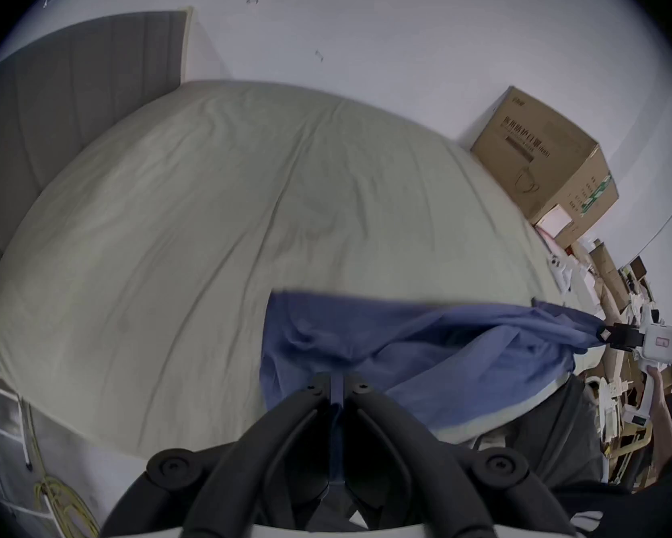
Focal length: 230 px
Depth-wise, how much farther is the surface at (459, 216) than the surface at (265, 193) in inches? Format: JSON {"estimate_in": 5.8}
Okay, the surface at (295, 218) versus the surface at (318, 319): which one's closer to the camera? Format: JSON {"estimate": "surface at (318, 319)"}
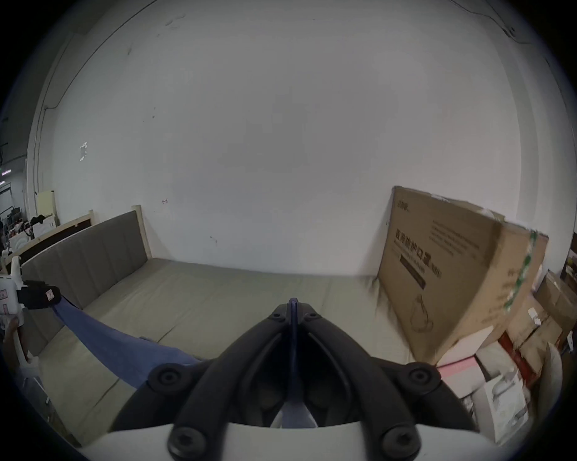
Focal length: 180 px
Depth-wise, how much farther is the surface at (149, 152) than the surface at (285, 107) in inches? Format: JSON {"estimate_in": 4.8}
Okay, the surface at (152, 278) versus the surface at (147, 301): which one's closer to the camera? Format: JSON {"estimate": "surface at (147, 301)"}
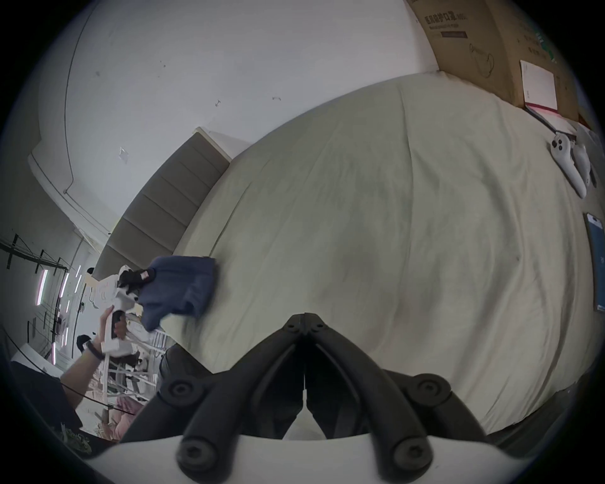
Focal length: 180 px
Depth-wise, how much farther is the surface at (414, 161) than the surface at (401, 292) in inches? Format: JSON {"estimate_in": 3.0}
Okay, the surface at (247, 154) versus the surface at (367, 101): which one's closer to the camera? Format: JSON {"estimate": "surface at (367, 101)"}
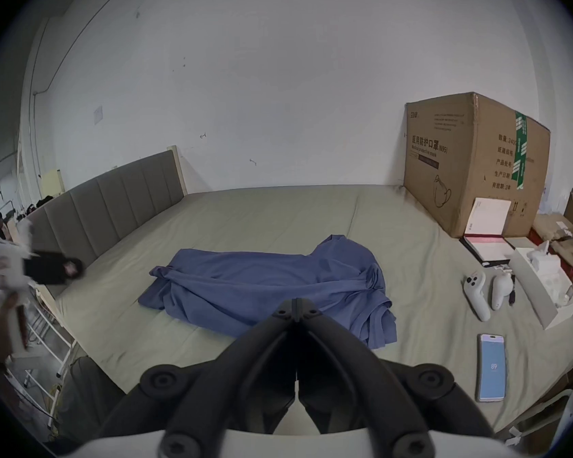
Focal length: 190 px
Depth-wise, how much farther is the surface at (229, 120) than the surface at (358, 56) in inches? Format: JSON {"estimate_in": 12.7}
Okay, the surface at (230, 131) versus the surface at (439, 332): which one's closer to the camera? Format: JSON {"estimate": "surface at (439, 332)"}
